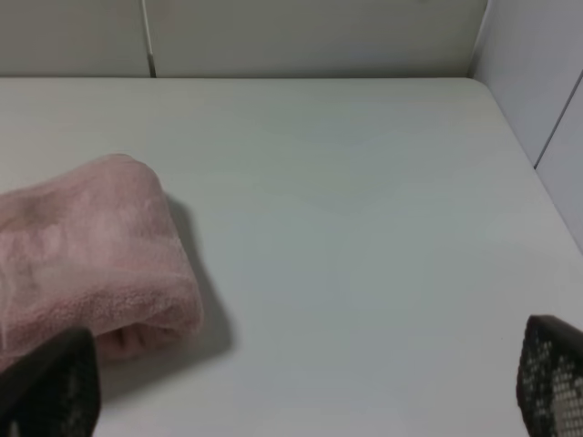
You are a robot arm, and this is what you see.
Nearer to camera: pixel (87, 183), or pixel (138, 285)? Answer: pixel (138, 285)
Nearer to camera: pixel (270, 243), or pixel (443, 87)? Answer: pixel (270, 243)
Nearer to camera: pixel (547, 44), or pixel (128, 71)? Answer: pixel (547, 44)
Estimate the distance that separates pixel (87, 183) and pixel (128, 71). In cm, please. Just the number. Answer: 29.8
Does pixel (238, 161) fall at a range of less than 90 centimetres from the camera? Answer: Yes.
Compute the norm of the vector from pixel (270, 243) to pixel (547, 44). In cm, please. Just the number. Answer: 35.3
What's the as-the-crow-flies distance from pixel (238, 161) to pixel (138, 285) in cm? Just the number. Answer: 22.8
